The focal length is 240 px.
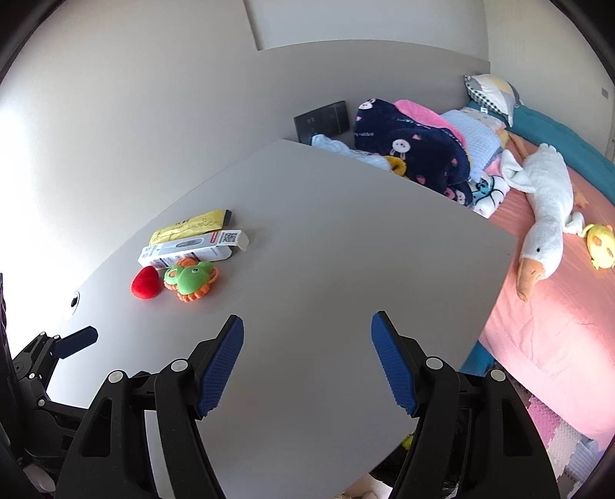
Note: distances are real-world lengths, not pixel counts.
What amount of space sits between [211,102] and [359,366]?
0.467 metres

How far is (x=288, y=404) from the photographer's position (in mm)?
159

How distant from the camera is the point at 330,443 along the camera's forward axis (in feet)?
0.438

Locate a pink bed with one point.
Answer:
[557,326]

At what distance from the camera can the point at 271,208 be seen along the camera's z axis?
12.46 inches

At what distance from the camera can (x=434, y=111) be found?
849 millimetres

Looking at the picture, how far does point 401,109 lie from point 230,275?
54.2 centimetres

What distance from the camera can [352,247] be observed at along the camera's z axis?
247 millimetres

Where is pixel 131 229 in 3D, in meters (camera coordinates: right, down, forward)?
(-0.338, -0.056, 0.360)

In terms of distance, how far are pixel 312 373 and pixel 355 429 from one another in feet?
0.191

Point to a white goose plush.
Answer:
(546, 215)

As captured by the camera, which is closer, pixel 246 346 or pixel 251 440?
pixel 251 440

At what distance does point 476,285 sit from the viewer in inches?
7.35

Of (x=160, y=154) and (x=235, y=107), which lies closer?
(x=160, y=154)

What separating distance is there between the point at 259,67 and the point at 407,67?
0.607 metres

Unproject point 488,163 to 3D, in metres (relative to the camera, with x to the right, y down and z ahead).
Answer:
(0.614, -0.322, 0.576)

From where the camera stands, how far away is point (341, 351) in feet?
0.591

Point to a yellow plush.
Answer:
(602, 246)

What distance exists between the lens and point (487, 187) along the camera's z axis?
0.555 meters

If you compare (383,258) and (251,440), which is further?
(383,258)
